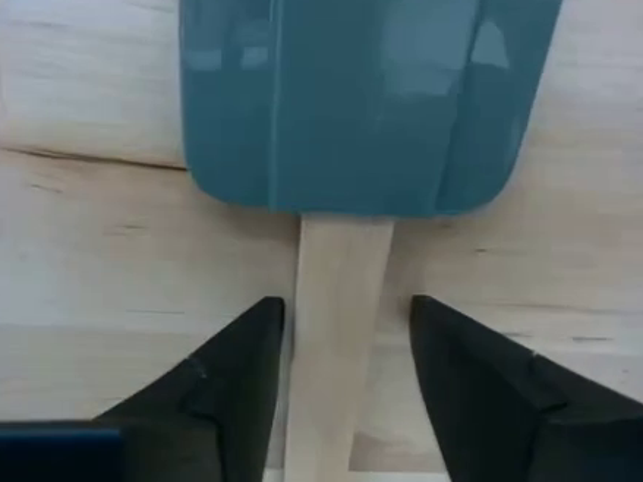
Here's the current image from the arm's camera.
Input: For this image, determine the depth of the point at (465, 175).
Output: The camera is 91mm from the point at (465, 175).
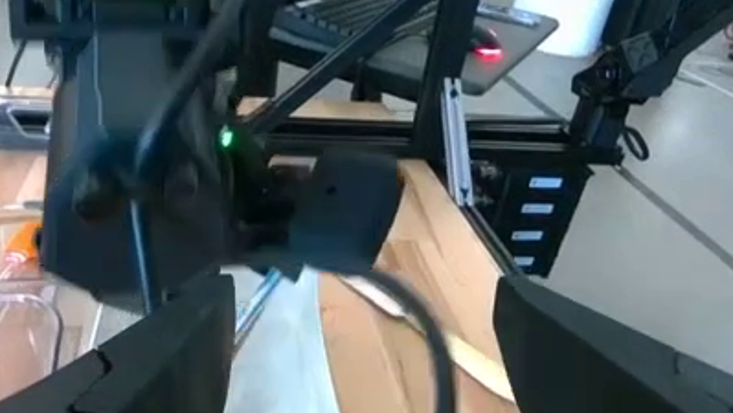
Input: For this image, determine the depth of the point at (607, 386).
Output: The camera is 76mm from the point at (607, 386).
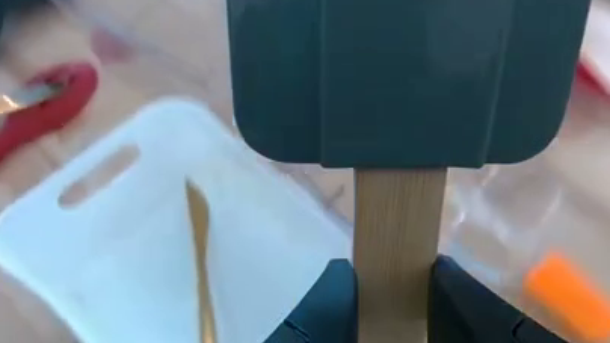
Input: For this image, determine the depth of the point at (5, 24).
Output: The camera is 485mm from the point at (5, 24).
